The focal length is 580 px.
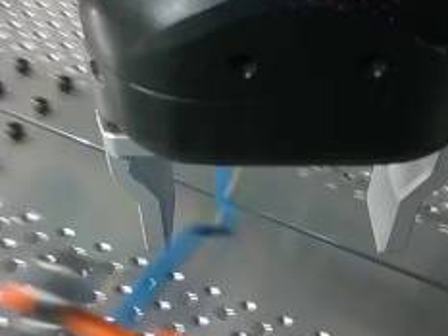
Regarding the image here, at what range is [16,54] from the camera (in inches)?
15.67

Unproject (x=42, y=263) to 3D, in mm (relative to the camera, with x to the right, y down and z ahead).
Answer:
(-85, 45, 275)

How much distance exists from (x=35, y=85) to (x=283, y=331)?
22.1 cm

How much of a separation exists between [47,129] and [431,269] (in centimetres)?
24.5

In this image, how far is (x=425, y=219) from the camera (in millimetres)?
386

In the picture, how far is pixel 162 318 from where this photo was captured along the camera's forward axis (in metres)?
0.270

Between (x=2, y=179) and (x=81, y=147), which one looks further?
(x=81, y=147)

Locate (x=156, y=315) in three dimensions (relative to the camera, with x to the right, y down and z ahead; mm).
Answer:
(-31, 69, 270)

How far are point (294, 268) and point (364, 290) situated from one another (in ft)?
0.133

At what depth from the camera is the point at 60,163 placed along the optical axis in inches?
12.97

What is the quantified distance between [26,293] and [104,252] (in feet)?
0.144

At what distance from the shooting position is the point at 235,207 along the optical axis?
0.342 metres

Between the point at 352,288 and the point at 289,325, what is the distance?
2.01 inches

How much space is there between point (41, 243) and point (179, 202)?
0.082 metres

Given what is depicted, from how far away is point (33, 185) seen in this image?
312 millimetres

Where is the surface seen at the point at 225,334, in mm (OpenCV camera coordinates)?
(1, 79, 273)

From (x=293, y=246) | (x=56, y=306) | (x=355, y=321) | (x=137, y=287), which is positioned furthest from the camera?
(x=293, y=246)

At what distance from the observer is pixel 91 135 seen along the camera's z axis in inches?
14.00

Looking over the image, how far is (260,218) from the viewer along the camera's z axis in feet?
1.123

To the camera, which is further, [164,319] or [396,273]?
[396,273]

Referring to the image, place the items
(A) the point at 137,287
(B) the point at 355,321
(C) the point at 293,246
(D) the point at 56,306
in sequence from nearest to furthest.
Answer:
1. (D) the point at 56,306
2. (A) the point at 137,287
3. (B) the point at 355,321
4. (C) the point at 293,246

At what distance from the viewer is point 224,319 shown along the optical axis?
27.9cm

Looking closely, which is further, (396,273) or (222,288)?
(396,273)
